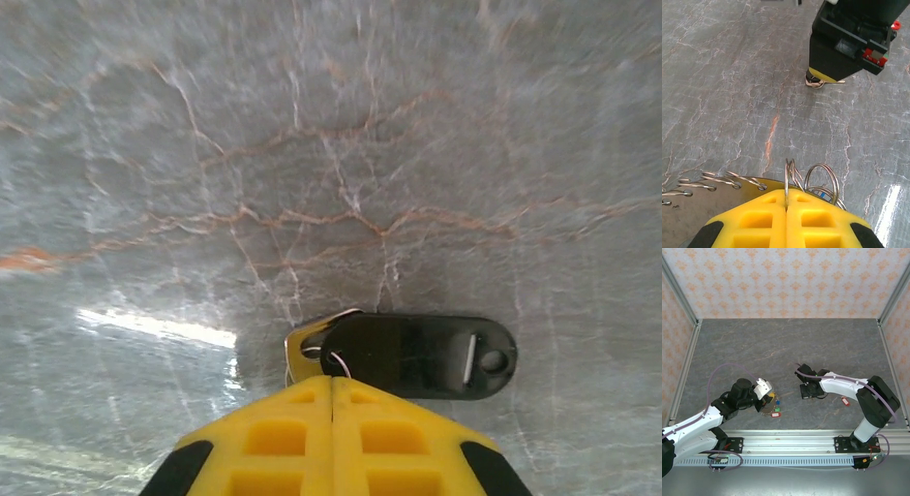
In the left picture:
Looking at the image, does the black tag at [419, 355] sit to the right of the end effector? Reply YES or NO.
YES
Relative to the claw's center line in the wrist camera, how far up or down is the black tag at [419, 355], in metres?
Up: 0.006 m
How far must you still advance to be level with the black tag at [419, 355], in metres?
0.008 m
